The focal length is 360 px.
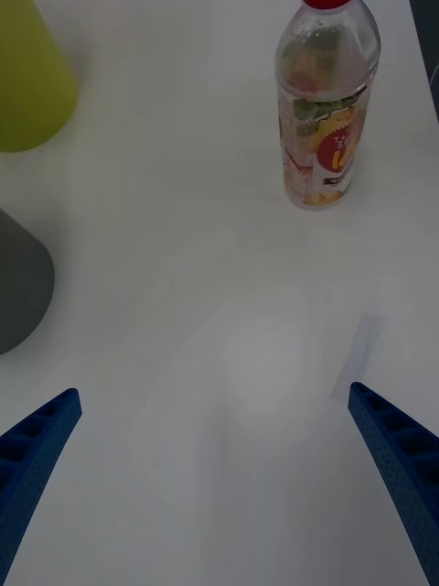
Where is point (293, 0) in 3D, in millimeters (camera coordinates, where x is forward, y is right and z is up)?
(450, 94, 372)

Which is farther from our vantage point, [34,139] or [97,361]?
[34,139]

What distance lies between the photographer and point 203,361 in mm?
345

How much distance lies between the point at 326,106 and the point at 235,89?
23.0 cm

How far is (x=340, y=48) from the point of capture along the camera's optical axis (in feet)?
0.703

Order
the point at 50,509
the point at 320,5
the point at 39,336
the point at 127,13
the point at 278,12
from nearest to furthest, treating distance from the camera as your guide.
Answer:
the point at 320,5 < the point at 50,509 < the point at 39,336 < the point at 278,12 < the point at 127,13

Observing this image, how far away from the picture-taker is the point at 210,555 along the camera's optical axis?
0.298 m

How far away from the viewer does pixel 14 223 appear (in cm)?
35.7

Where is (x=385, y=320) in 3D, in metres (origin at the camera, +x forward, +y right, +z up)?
(0.321, 0.150, -0.022)

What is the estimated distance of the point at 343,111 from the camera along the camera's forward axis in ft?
0.806

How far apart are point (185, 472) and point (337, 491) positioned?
130 millimetres

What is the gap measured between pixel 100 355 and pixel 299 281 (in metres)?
0.214

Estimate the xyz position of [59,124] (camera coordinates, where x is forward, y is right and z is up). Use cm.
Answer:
(46.5, -20.7, 22.1)

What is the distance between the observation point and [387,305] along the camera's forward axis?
12.79 inches

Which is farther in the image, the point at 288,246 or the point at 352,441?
the point at 288,246

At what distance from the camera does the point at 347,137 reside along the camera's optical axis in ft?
0.896

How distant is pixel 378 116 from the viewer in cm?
38.1

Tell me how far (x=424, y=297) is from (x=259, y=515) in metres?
0.238

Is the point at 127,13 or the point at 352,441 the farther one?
the point at 127,13

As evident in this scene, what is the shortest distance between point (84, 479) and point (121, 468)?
3.8 centimetres

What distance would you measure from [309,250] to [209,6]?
1.241 feet

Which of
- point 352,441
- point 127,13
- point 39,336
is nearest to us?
point 352,441

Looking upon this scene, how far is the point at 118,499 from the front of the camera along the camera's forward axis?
0.326 metres
